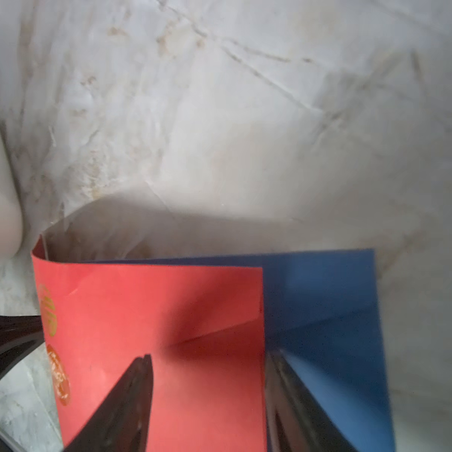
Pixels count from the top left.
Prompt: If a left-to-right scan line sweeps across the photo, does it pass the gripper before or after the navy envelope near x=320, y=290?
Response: before

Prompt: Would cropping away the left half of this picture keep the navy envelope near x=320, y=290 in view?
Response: yes

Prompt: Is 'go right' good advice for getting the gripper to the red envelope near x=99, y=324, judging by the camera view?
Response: no

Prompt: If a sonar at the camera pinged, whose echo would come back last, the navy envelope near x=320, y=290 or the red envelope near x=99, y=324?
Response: the red envelope

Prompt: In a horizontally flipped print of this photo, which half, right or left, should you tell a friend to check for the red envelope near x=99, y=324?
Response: right

